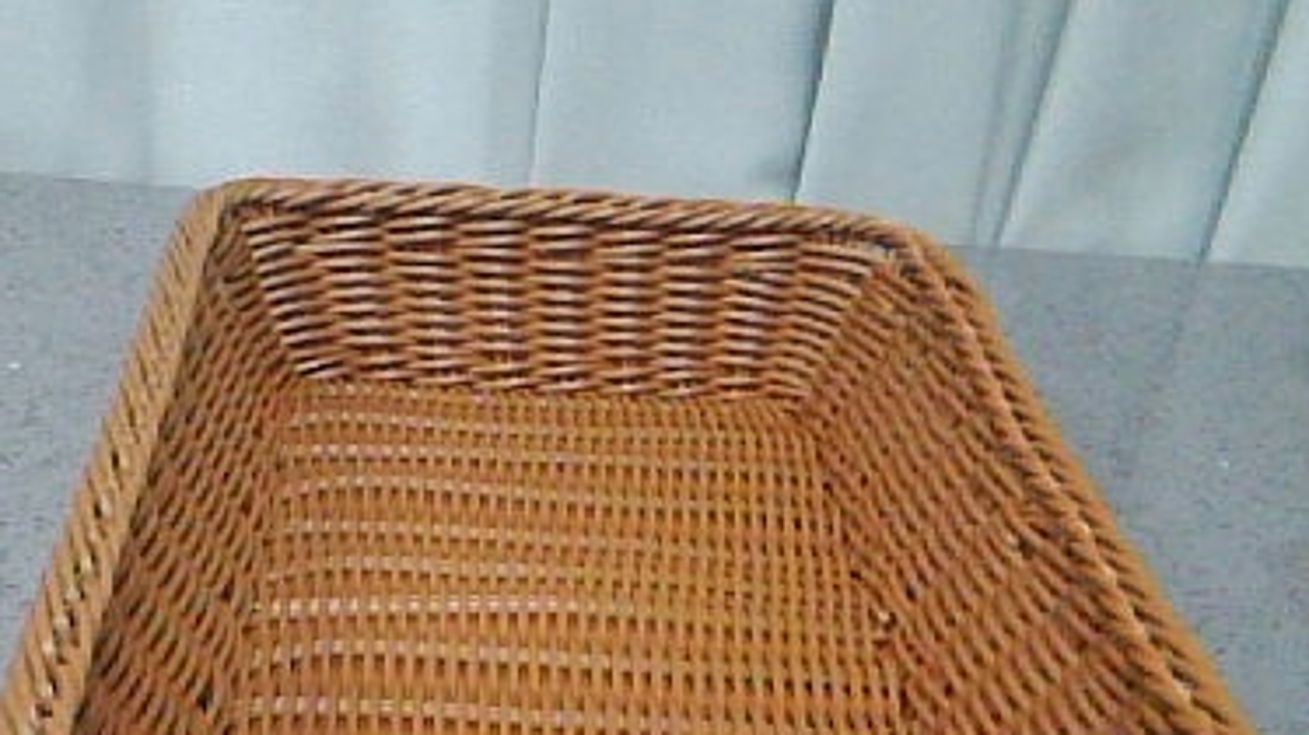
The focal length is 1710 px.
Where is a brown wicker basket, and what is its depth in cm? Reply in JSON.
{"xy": [596, 610], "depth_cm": 46.0}
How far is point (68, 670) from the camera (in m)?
0.326
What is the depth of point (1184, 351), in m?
0.667
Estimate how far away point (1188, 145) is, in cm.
74.8
